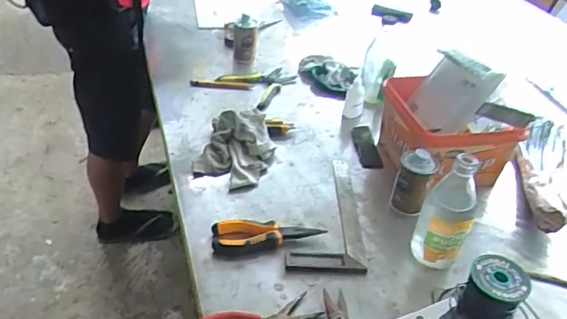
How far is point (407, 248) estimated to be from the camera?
0.727m

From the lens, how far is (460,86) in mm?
828

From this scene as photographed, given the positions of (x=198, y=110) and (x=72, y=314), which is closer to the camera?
(x=198, y=110)

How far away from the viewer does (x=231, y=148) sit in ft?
2.797

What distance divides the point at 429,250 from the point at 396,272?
55 millimetres

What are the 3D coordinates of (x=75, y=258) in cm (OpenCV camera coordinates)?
(-65.8, 31.2, 159.3)

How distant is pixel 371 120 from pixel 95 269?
3.398 feet

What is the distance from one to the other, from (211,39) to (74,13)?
347mm

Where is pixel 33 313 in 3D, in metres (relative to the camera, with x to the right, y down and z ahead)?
(-0.722, 0.446, 1.456)

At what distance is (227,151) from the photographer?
0.851 meters

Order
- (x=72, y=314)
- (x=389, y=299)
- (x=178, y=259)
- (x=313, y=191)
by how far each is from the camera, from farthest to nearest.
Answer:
1. (x=178, y=259)
2. (x=72, y=314)
3. (x=313, y=191)
4. (x=389, y=299)

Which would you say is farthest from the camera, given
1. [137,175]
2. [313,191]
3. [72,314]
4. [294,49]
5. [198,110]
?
[137,175]

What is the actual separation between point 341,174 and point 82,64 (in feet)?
2.211

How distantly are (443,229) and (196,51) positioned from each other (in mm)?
788

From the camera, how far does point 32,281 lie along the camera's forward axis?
153.1 cm

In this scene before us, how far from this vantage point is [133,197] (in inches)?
69.97

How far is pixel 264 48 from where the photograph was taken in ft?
4.319

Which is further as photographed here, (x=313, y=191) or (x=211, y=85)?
(x=211, y=85)

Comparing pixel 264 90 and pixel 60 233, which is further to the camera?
pixel 60 233

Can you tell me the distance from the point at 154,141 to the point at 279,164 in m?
1.275

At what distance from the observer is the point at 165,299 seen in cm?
149.7

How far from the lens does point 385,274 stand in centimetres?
68.7

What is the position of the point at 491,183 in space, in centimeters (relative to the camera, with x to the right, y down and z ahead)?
(35.3, 4.0, 85.4)
